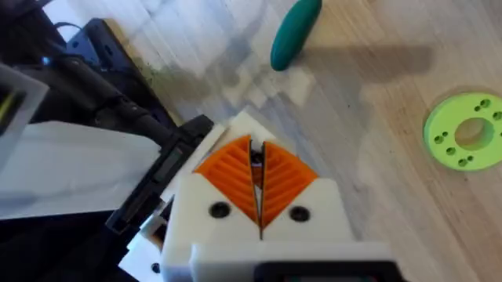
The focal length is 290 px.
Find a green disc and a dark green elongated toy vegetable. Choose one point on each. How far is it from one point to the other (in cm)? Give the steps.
Green disc: pixel (471, 155), depth ≈ 32.1 cm
Dark green elongated toy vegetable: pixel (299, 22), depth ≈ 30.9 cm
Difference in the image plane ≈ 24.3 cm
Depth difference = 32.1 - 30.9 = 1.2 cm
Total distance = √(difference in the image plane² + depth difference²) = √(24.3² + 1.2²) = 24.3 cm
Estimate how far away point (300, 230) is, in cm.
12.6
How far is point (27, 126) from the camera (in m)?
0.134
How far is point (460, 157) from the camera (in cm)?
32.4
